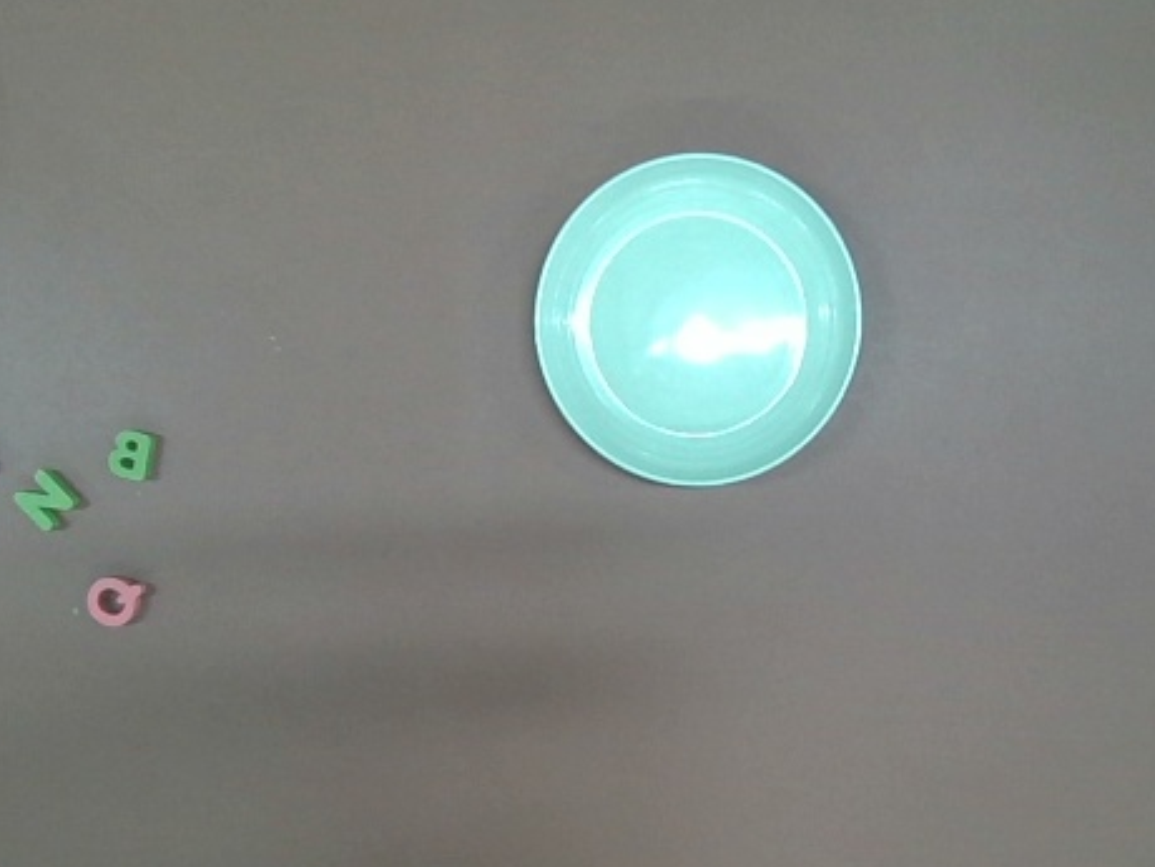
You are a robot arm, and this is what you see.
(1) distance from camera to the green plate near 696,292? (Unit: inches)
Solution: 23.8
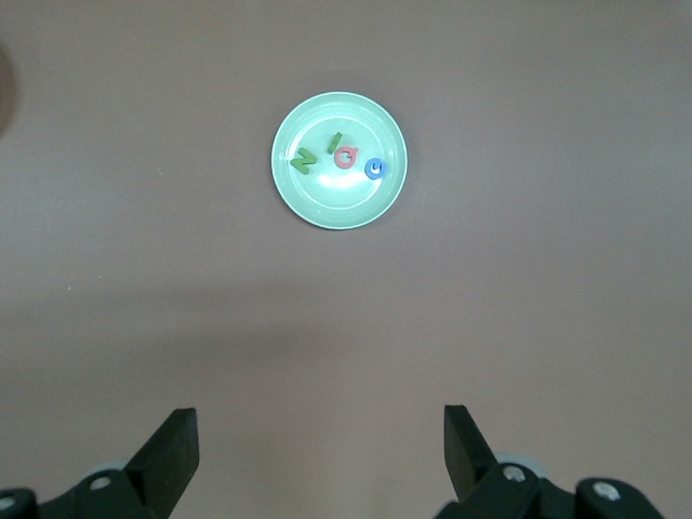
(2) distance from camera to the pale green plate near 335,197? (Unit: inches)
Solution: 24.9
